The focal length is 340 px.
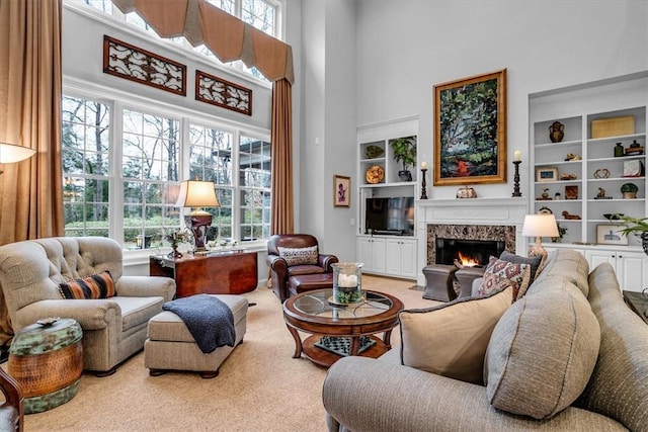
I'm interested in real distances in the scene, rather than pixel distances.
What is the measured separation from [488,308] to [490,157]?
4362mm

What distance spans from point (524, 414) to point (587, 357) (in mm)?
217

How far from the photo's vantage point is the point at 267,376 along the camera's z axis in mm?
2375

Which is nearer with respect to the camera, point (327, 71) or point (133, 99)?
point (133, 99)

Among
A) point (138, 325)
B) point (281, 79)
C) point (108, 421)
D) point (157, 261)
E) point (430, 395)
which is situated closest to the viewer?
point (430, 395)

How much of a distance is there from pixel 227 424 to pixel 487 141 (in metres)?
4.84

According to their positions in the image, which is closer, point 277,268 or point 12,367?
point 12,367

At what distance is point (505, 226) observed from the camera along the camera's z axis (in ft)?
15.9

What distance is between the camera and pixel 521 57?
478 centimetres

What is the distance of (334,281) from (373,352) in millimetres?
608

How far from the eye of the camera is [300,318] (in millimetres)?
2326

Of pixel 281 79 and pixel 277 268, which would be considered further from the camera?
pixel 281 79

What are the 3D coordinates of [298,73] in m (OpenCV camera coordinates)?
(-0.45, -2.48, 5.96)

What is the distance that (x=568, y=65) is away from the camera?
4465 millimetres

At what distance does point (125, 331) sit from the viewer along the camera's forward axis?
8.27 feet

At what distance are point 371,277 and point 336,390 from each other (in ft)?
16.6

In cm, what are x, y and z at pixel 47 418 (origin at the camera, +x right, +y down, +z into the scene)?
(-152, 111, 188)

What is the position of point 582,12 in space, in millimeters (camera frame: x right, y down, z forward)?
(3293, -2590, 4359)

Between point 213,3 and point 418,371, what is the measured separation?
17.9 ft

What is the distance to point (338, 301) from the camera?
2.65 metres

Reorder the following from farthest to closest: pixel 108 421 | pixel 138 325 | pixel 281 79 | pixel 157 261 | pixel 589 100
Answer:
pixel 281 79, pixel 589 100, pixel 157 261, pixel 138 325, pixel 108 421

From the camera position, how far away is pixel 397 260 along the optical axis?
232 inches

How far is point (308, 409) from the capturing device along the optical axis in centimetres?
200
